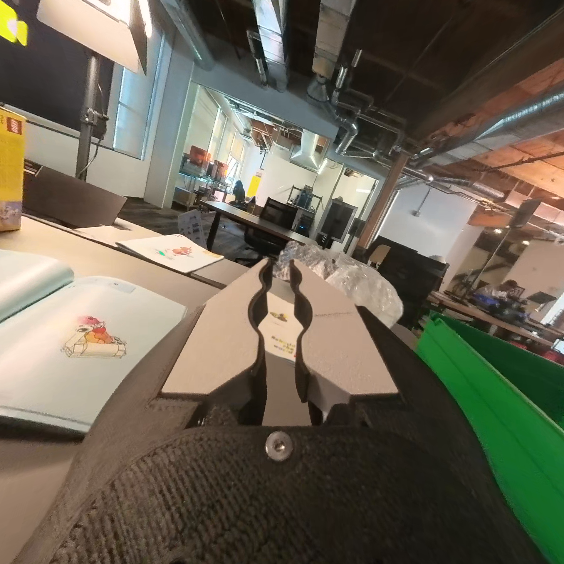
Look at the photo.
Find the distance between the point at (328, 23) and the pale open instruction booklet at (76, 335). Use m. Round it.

3.7

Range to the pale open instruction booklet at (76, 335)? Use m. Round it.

0.2

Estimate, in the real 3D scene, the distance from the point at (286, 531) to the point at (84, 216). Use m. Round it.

0.6

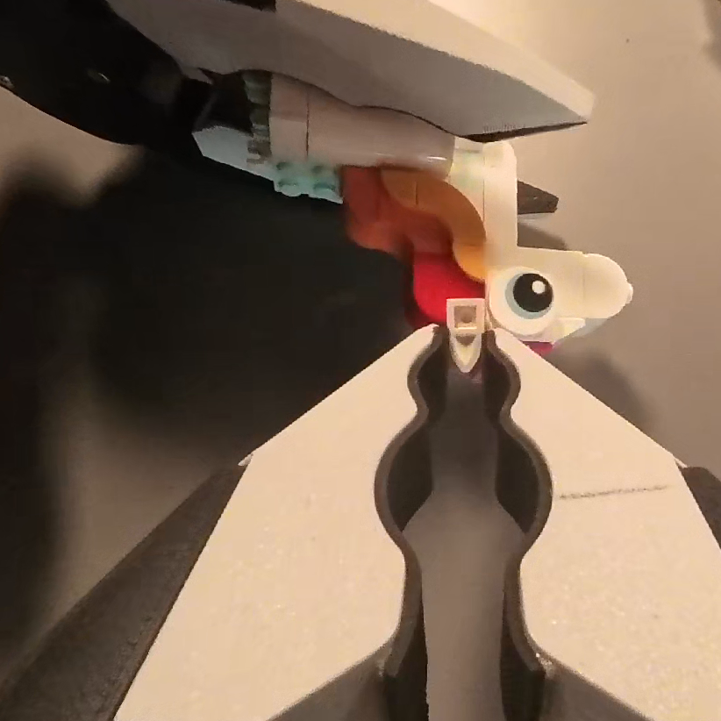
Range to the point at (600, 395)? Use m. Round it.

0.2

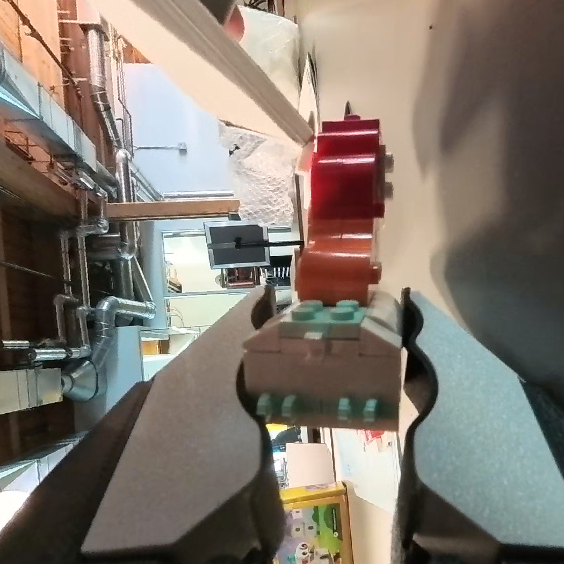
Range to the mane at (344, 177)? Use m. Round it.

0.1

